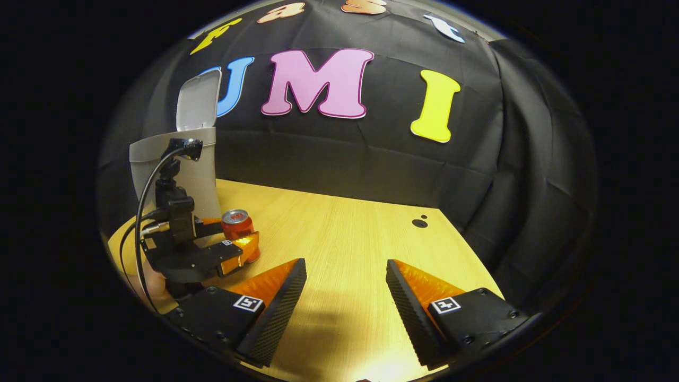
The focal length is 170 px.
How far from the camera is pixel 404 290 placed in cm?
9.0

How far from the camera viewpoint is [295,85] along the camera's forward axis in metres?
0.419

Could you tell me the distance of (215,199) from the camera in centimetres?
33.0

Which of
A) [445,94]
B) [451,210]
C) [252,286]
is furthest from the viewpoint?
[451,210]

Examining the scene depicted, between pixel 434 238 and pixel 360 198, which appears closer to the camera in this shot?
pixel 434 238

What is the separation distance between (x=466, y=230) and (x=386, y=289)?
66.2cm

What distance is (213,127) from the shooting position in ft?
0.868

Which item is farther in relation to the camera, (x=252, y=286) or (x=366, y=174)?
(x=366, y=174)

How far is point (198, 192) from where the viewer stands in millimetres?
264

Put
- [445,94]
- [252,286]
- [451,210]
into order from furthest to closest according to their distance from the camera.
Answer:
[451,210] → [445,94] → [252,286]

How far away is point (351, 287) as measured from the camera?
27.7 cm

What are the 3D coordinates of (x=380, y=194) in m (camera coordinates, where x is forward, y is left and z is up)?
(0.635, -0.146, 0.004)

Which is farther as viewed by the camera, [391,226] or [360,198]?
[360,198]

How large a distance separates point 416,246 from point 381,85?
0.561 metres

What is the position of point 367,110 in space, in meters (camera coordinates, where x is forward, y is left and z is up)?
(0.462, -0.079, 0.304)

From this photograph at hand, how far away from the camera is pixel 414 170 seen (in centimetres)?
56.7

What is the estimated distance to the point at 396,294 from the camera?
0.103m

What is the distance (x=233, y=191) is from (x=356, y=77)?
64.4cm

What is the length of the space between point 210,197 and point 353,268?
1.232 feet

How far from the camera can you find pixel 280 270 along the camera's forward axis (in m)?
0.118

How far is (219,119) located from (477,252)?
133.3cm

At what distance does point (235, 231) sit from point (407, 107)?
0.597 m

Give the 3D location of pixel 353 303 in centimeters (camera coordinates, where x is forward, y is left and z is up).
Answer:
(24.1, -1.9, -21.4)
